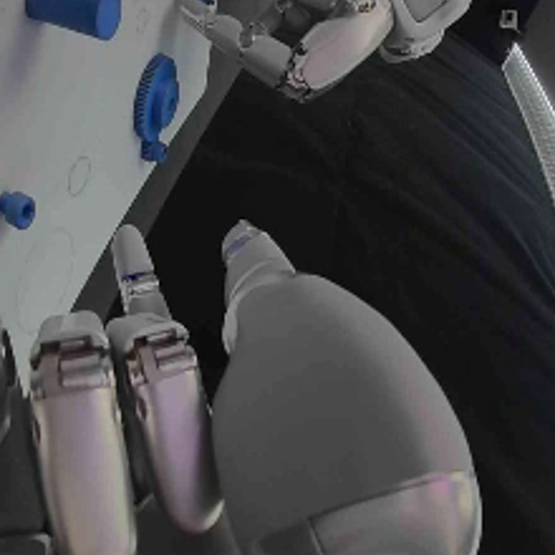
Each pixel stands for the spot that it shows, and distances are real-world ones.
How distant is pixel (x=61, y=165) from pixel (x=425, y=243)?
1063 millimetres.
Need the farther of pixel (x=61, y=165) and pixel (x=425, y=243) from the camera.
Pixel (x=425, y=243).
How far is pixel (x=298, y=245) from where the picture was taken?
864 millimetres.
